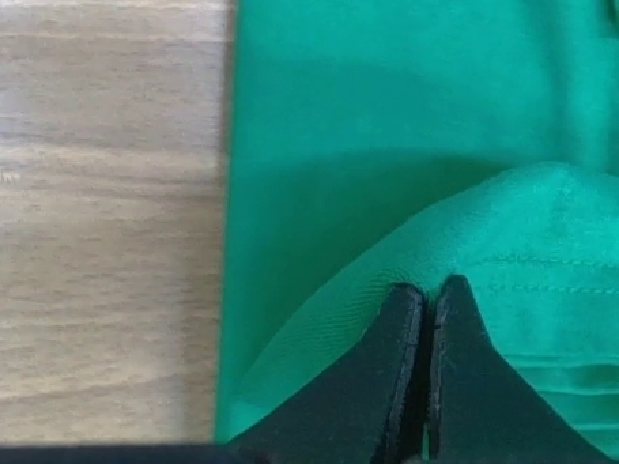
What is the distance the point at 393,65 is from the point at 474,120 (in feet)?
0.08

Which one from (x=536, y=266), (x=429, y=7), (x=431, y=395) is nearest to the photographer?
(x=431, y=395)

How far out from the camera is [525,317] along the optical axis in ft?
0.62

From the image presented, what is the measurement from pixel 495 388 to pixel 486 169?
135mm

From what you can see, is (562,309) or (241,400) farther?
(241,400)

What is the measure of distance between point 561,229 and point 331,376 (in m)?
0.11

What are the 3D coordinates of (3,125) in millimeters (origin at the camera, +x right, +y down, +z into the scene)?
(-63, -23, 200)

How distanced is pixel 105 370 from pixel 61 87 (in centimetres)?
6.5

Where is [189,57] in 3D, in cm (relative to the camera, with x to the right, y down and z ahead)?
(-2.6, -4.0, 20.6)

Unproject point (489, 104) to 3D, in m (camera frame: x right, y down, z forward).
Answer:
(0.046, -0.032, 0.219)

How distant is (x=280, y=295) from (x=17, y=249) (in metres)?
0.06

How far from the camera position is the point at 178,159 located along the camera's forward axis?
21.0 cm

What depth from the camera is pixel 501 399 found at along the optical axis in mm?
89

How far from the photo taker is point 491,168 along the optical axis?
22.2 cm

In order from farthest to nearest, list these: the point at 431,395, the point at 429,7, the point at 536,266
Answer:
the point at 429,7 > the point at 536,266 > the point at 431,395

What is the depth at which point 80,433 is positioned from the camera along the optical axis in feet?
0.71

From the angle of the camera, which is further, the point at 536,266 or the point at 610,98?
the point at 610,98

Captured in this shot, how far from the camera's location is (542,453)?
0.08 m

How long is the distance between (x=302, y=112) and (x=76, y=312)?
0.07 metres

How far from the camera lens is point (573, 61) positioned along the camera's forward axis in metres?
0.22

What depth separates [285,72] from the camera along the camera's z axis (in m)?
0.21

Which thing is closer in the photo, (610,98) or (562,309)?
(562,309)

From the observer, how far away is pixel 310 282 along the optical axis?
0.22 m
